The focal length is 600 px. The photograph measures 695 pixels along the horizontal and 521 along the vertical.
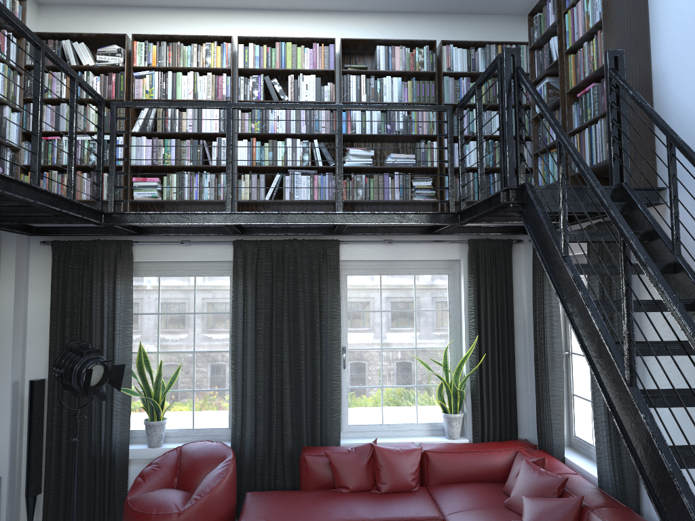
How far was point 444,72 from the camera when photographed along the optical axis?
5348mm

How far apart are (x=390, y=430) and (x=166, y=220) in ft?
8.98

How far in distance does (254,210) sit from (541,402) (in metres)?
2.97

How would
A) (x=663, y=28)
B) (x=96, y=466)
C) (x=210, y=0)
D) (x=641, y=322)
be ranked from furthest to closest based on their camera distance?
1. (x=210, y=0)
2. (x=96, y=466)
3. (x=641, y=322)
4. (x=663, y=28)

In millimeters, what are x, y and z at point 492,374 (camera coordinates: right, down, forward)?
(1287, 1230, 5340)

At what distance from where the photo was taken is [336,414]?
521 centimetres

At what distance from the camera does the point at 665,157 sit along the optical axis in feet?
11.5

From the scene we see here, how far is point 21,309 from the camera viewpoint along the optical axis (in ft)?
16.7

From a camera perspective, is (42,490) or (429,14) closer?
(42,490)

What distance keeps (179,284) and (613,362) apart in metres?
3.98

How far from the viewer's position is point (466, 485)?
476 centimetres

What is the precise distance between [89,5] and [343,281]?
340cm

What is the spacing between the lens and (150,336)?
5.39 metres

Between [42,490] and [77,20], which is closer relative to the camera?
[42,490]

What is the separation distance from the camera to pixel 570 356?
16.5 feet

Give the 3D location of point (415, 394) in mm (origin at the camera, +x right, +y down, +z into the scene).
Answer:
(618, 1447, 5502)

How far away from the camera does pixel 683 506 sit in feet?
6.50

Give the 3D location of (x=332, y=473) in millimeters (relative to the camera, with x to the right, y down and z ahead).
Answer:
(-115, 1862, 4727)

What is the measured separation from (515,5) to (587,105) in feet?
6.76

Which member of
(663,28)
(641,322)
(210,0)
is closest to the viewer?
(663,28)

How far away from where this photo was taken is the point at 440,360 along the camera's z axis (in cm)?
554

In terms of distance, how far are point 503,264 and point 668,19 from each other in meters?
2.49
